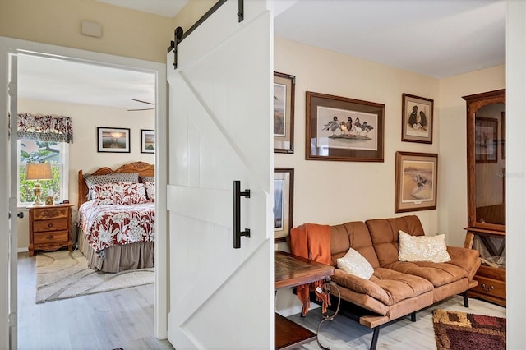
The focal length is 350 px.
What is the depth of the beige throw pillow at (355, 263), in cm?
300.8
